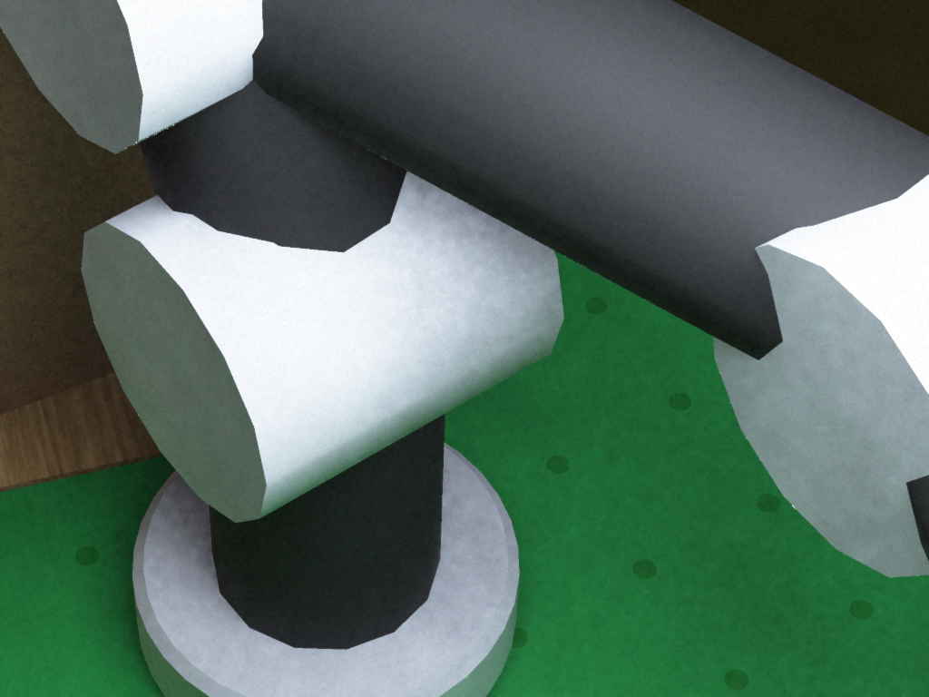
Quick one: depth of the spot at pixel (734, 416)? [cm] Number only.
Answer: 110.9
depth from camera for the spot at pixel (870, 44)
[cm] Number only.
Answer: 222.2
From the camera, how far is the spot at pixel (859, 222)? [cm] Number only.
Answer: 78.6
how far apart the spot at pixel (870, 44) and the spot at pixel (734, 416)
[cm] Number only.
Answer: 115.9
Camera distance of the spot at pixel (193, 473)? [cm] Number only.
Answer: 91.9
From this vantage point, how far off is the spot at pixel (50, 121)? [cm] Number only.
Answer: 99.8
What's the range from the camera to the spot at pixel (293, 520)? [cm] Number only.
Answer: 94.1
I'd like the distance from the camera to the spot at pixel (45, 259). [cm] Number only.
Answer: 104.7
